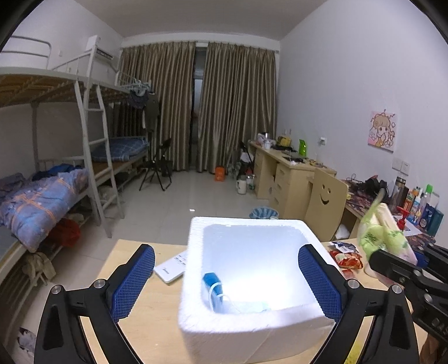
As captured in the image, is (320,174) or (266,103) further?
(266,103)

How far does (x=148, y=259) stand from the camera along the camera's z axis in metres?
0.10

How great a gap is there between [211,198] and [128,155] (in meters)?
1.47

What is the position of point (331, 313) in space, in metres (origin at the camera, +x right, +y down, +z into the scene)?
(0.052, 0.063, 0.057)

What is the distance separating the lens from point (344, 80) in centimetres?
134.8

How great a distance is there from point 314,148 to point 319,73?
3.402 feet

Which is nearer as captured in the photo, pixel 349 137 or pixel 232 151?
pixel 349 137

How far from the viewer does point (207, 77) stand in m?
3.03

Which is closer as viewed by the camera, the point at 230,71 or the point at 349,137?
the point at 349,137

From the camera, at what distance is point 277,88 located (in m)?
3.25

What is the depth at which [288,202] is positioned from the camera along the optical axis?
1646 millimetres

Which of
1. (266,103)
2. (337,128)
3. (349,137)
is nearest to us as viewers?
(349,137)

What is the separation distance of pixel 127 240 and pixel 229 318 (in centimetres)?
39.9

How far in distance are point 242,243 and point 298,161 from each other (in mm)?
1746

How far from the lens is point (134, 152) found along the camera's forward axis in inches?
106.58

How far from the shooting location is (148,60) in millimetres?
2784

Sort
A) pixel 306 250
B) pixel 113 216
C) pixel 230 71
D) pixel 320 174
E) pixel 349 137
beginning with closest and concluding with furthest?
pixel 306 250, pixel 320 174, pixel 349 137, pixel 113 216, pixel 230 71

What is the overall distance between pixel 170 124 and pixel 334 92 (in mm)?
2854

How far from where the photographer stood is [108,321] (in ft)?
0.13

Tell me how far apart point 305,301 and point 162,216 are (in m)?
1.92

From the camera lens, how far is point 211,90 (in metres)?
3.12

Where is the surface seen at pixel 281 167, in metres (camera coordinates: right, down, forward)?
(0.593, -0.156, 1.784)

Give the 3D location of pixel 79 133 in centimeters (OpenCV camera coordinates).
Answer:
(-230.9, -81.7, 210.5)
